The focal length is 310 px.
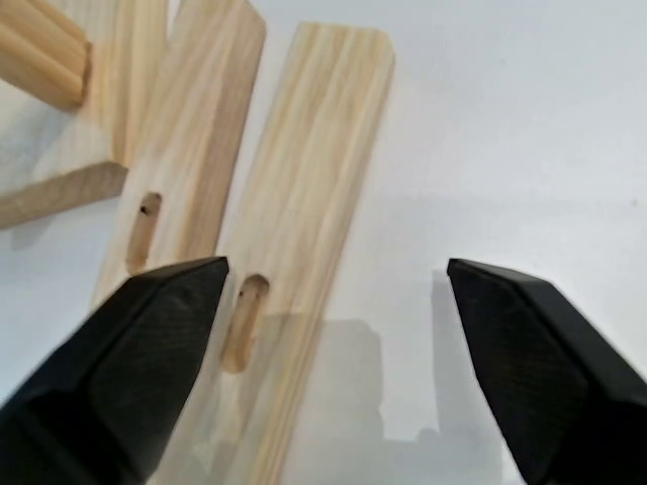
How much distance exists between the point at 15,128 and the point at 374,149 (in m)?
0.190

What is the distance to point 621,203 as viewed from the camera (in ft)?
0.329

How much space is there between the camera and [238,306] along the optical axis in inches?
4.36

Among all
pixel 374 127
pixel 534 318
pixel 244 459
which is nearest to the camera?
pixel 534 318

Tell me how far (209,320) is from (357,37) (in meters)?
0.119

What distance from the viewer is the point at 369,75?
11.6 centimetres

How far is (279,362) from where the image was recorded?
10.3cm

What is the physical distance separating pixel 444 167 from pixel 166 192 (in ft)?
0.364

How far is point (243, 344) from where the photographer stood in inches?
4.26

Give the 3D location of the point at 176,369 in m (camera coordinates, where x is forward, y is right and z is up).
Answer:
(0.072, -0.036, -0.027)

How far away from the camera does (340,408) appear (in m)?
0.109

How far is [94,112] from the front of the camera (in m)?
0.143

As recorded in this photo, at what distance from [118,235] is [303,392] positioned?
3.85 inches

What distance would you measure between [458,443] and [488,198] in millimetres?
83

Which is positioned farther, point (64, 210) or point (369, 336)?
point (64, 210)

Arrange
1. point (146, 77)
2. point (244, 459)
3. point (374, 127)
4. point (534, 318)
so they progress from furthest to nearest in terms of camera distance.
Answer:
point (146, 77) → point (374, 127) → point (244, 459) → point (534, 318)

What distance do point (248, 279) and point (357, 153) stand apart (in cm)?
6.2

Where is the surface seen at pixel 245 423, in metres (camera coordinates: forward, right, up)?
(0.100, -0.028, -0.055)

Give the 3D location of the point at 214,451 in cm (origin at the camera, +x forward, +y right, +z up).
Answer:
(10.0, -3.7, -6.3)

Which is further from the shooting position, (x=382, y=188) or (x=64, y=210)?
(x=64, y=210)

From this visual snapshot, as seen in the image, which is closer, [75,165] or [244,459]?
[244,459]

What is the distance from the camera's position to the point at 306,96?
0.122 metres

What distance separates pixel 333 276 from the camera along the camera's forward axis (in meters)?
0.119
